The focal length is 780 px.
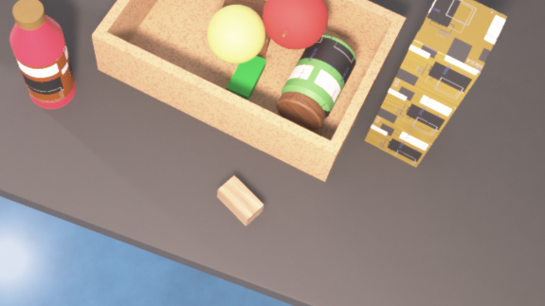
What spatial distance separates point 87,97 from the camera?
0.906 metres

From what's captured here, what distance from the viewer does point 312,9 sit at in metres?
0.855

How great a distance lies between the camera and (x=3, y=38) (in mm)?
927

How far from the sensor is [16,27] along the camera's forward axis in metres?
0.779

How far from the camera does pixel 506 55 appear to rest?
990 millimetres

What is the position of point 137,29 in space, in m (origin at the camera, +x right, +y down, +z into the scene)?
(-0.165, -0.151, 0.947)

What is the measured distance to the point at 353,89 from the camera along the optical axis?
94.3 cm

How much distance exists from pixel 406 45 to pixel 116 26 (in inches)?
14.23

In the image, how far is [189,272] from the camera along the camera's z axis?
5.701ft

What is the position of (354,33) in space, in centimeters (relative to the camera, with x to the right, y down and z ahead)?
(10.1, -14.7, 95.6)

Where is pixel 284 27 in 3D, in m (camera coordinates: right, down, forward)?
(0.014, -0.139, 0.861)

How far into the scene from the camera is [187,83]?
2.775 ft

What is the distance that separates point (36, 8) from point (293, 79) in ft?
0.949

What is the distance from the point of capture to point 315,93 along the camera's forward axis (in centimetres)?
86.6
